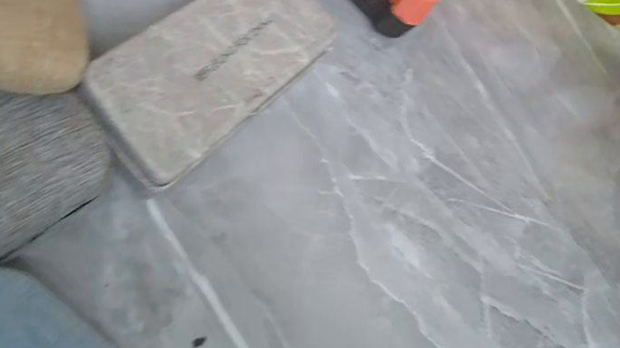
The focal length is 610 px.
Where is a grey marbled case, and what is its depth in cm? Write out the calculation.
Position in the image: (195, 74)
Opposite edges: (166, 17), (250, 116)
Size in the image = √((250 - 166)² + (116 - 17)²) = 130 px
True size ≈ 6.6 cm
Depth = focal length × true size / size in the image = 610 × 6.6 / 130 = 31.0 cm
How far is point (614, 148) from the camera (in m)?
0.56
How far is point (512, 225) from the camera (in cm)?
43.6
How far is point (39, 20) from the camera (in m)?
0.26
